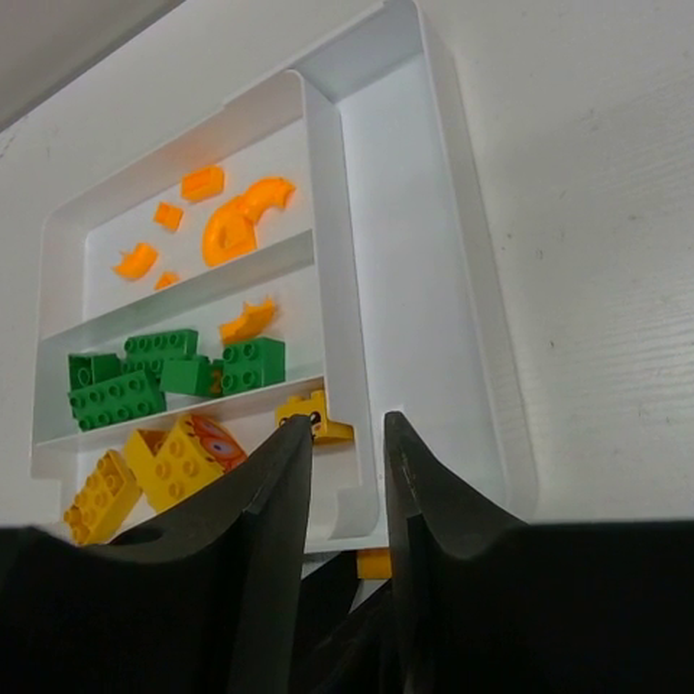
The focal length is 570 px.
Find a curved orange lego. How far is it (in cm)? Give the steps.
Location: (138, 260)
Endpoints: (125, 278), (146, 243)
Size in the image = √((146 − 125)² + (278 − 243)²) = 41 px
Physical size ≈ 3.1 cm
Depth = focal length × physical size ÷ size in the image = 570 × 3.1 ÷ 41 = 43.1 cm
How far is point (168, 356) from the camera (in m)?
0.372
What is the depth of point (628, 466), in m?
0.233
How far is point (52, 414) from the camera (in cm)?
41.8
